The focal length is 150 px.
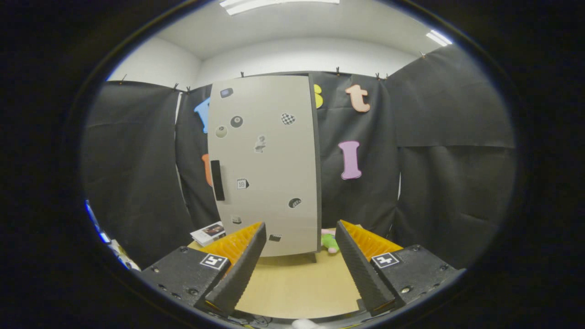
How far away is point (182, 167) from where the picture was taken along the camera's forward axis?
39.61 inches

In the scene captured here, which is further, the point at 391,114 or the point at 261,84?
the point at 391,114

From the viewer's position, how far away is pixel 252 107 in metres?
0.386

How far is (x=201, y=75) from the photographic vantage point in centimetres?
100.4

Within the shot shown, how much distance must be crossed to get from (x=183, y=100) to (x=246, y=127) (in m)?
1.313

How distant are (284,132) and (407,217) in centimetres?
108.6

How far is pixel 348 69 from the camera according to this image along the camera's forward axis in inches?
35.76

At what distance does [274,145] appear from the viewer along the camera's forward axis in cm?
41.7

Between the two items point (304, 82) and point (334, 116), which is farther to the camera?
point (334, 116)

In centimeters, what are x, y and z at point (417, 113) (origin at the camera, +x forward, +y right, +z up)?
(66.3, 78.0, 42.7)

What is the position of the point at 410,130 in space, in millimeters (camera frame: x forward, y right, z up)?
(769, 770, 312)

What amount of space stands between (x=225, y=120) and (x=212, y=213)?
1.006 m

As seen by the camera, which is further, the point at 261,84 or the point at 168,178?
the point at 168,178

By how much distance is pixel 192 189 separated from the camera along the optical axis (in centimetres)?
101.4

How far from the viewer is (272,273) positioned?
0.518 meters

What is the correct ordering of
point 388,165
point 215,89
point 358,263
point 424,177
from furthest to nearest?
1. point 388,165
2. point 424,177
3. point 215,89
4. point 358,263

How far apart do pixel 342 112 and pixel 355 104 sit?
0.137 meters

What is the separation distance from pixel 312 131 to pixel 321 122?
1.831 feet

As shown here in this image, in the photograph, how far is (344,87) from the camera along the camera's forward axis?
91.1 centimetres

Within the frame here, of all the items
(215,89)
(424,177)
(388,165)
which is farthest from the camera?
(388,165)

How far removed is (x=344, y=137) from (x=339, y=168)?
24.5 cm

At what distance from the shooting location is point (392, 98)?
86.1 centimetres

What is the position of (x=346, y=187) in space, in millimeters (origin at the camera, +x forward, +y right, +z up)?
(976, 333, -129)
